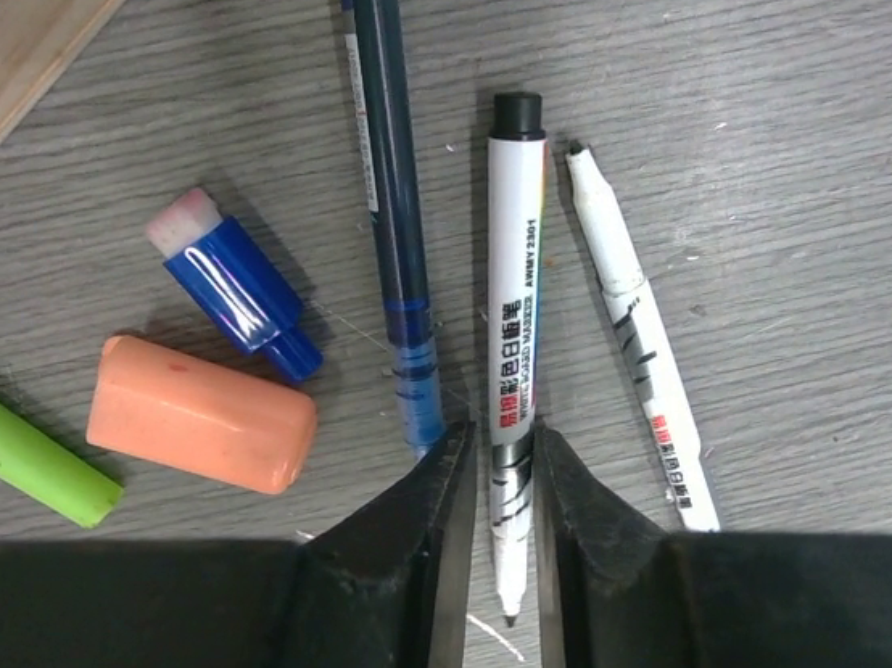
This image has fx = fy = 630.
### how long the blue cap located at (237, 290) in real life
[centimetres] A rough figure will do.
4cm end to end.

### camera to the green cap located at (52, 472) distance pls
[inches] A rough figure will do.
It's 5in away.

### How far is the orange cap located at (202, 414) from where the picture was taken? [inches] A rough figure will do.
It's roughly 5in from the lens.

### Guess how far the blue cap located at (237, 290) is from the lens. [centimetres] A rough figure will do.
About 12cm from the camera.

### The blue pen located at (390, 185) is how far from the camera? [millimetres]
Somewhere near 115mm.

